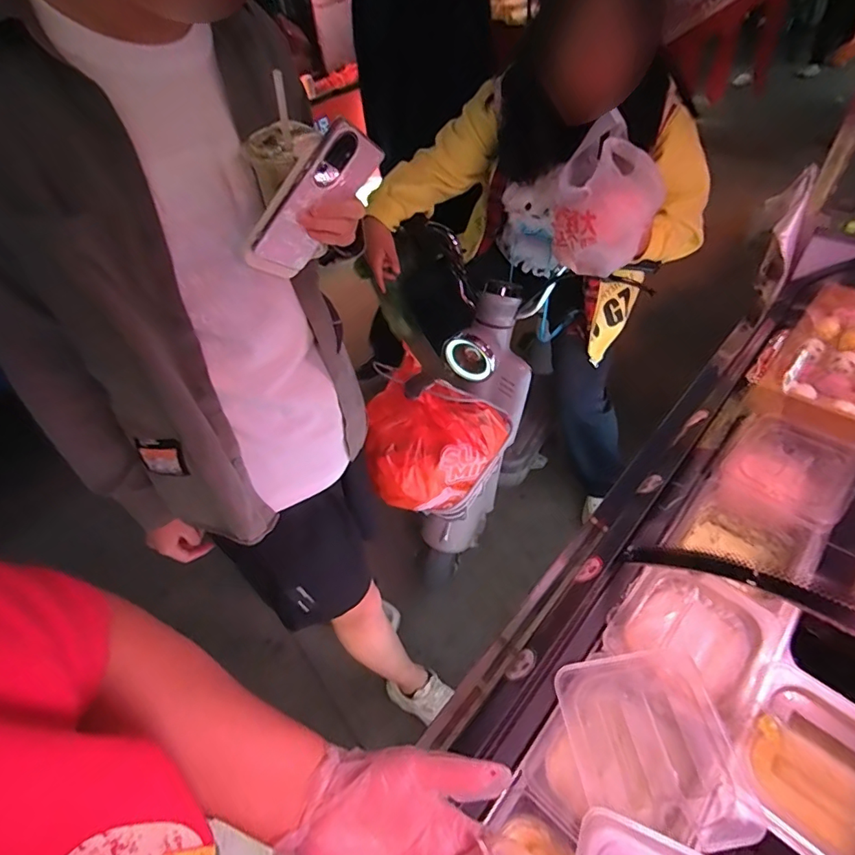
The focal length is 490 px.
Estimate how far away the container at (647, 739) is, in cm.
52.8
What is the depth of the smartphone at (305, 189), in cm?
52.9
